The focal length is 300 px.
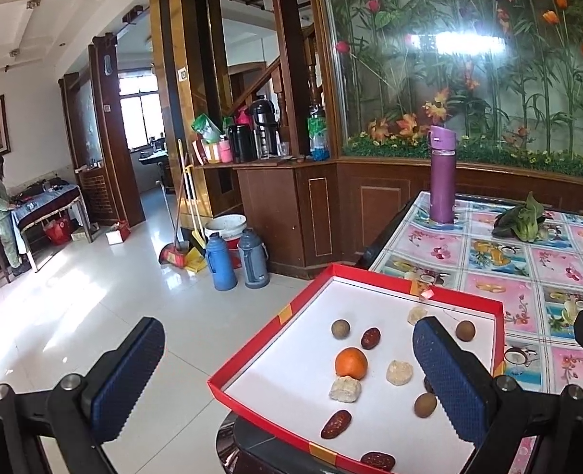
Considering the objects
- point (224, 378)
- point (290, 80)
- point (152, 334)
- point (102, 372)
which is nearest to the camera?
point (102, 372)

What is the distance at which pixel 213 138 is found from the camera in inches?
72.84

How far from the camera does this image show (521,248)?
47.8 cm

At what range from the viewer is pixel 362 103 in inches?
58.49

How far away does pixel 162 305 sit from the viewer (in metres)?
1.729

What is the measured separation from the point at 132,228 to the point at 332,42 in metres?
2.982

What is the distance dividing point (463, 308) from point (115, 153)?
367.6 cm

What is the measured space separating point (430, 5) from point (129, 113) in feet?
15.723

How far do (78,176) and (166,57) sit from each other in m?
2.962

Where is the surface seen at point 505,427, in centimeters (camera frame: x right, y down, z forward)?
(5.1, 4.5, 4.5)

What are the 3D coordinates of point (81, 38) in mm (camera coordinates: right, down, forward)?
(-2722, -2589, 2448)

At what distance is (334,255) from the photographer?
184.4 cm

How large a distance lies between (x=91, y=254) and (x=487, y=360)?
130.90 inches

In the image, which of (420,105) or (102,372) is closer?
(102,372)

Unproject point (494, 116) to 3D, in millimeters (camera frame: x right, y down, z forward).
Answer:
(1027, -604, 1144)

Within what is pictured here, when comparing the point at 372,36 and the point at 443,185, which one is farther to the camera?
the point at 372,36

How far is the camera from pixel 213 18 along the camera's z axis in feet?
5.946

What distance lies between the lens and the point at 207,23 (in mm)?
1791

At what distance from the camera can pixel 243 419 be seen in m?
0.254

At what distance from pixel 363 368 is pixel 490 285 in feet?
0.946

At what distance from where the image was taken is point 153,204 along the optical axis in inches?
156.81

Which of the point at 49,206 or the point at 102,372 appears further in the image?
the point at 49,206

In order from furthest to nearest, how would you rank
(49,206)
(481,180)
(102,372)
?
(49,206) > (481,180) > (102,372)
